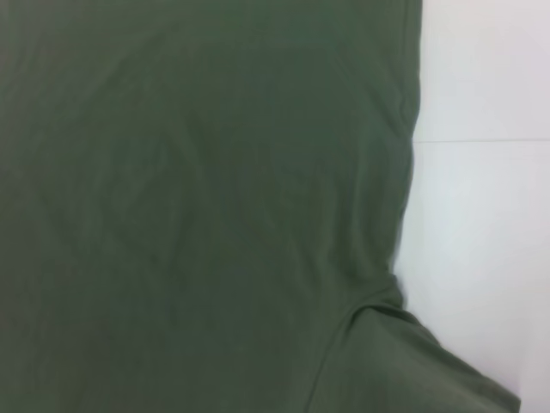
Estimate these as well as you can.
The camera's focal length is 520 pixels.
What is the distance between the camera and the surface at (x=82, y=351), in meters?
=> Seen from the camera, the surface at (x=82, y=351) lies at a depth of 0.370 m.
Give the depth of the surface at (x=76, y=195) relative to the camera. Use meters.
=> The camera sees the surface at (x=76, y=195) at a depth of 0.446 m.
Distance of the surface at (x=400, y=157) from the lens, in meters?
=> Looking through the camera, the surface at (x=400, y=157) is about 0.381 m away.
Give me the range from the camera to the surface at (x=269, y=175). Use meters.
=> From the viewpoint of this photo, the surface at (x=269, y=175) is 0.403 m away.
